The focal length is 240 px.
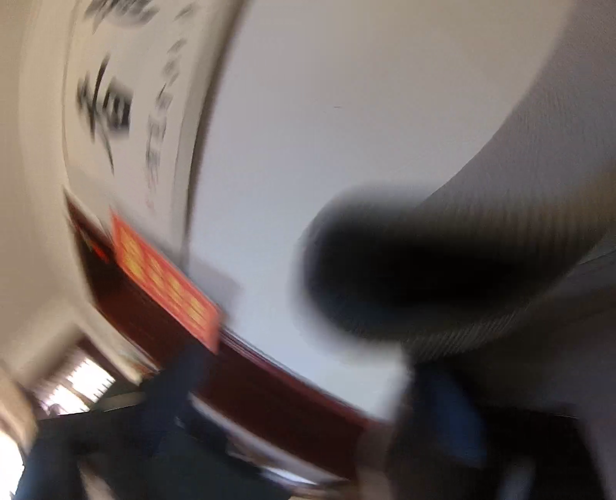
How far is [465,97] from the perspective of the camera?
0.239 m

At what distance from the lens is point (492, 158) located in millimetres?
272

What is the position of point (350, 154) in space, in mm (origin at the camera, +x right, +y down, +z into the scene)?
(68, -159, 358)

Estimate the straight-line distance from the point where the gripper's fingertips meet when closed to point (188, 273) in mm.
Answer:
659

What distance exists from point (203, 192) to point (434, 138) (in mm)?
462

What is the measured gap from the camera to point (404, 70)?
0.823 feet

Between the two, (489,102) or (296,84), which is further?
(296,84)

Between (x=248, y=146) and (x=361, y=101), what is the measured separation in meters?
0.213

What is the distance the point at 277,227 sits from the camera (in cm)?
49.1

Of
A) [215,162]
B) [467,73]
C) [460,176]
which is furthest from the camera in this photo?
[215,162]

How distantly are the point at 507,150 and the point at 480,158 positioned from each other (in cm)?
4.9

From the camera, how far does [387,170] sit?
354 mm

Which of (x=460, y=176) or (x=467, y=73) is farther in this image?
(x=460, y=176)

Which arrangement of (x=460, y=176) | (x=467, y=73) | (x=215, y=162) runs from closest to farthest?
1. (x=467, y=73)
2. (x=460, y=176)
3. (x=215, y=162)

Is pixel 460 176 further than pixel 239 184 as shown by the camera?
No

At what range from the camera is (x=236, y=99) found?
0.357 meters

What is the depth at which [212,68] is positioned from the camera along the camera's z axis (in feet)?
1.063

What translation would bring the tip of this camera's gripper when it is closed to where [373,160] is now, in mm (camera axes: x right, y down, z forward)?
(102, -183, 222)

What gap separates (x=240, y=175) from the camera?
45.0 centimetres

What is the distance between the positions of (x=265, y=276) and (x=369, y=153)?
360mm

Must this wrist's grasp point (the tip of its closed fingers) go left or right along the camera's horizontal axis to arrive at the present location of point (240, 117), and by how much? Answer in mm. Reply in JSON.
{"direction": "left", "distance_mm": 115}

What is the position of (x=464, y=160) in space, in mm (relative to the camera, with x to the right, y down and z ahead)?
(232, -142, 294)

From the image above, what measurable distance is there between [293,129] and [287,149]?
0.037 meters

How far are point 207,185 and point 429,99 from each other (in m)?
0.448

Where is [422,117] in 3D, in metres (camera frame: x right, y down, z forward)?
(0.162, -0.197, 0.285)

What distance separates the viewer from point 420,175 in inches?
13.28
